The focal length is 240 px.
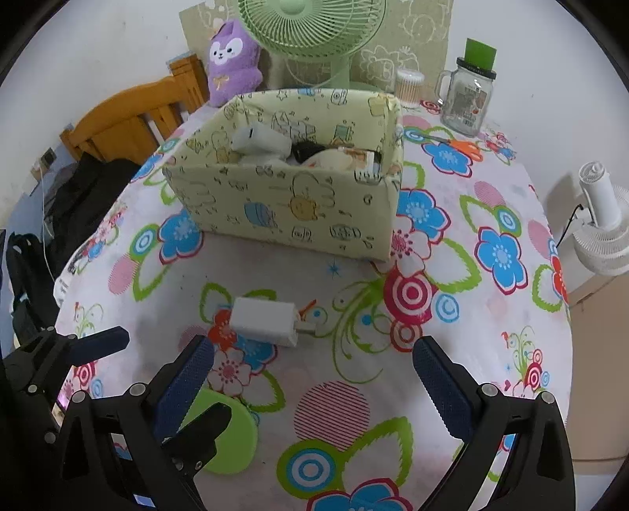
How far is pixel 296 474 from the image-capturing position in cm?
13.9

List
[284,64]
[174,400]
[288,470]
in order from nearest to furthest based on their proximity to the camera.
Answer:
[174,400]
[288,470]
[284,64]

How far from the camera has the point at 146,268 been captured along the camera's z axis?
0.241m

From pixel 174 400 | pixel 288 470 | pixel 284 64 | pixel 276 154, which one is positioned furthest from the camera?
pixel 284 64

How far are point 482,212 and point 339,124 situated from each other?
202mm

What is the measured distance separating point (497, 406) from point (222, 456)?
192 mm

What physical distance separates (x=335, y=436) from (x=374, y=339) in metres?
0.086

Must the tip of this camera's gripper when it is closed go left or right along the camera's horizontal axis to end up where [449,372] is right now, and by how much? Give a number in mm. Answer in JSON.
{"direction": "right", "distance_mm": 51}

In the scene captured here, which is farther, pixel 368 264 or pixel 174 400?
pixel 368 264

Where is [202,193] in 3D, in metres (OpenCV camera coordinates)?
(-0.095, -0.065, 0.186)

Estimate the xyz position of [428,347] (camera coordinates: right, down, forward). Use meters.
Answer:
(0.052, 0.035, 0.096)

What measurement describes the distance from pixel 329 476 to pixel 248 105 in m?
0.390

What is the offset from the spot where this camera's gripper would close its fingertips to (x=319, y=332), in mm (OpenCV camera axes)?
(5, 16, 65)

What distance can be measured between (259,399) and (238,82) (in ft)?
1.753

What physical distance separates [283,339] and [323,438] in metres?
0.086

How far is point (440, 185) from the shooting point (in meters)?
0.263

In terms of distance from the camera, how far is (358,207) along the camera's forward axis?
15.5 cm

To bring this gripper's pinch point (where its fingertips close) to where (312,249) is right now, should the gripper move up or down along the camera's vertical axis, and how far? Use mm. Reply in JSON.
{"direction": "up", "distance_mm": 55}

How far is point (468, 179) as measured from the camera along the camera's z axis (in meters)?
0.267

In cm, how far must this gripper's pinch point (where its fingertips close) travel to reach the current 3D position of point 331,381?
7.0

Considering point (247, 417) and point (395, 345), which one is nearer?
point (247, 417)

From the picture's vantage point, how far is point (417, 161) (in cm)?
28.6

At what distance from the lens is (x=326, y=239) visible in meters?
0.198

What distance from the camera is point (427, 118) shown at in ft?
1.147

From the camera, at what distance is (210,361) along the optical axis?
0.104 m

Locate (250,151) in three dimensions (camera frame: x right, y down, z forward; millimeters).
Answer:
(-72, -135, 248)

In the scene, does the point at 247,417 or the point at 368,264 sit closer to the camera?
the point at 247,417
